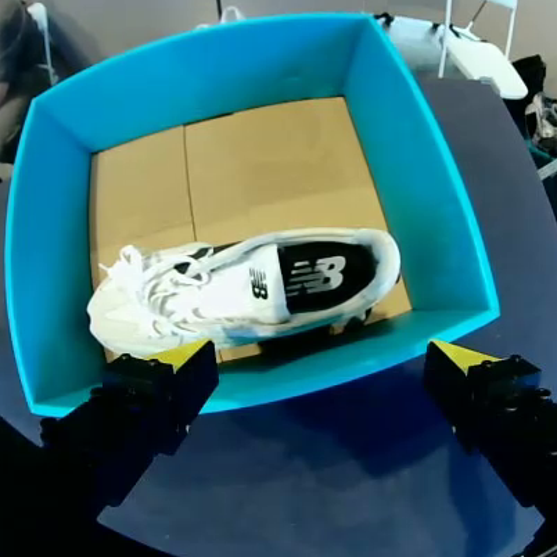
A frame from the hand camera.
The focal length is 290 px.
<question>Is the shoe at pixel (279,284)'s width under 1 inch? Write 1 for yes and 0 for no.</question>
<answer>0</answer>
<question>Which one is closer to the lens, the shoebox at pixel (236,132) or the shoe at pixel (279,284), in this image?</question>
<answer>The shoe</answer>
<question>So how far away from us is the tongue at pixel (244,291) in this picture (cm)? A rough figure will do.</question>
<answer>19 centimetres</answer>
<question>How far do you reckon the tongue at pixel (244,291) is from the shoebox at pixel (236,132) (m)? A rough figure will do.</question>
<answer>0.22 metres</answer>
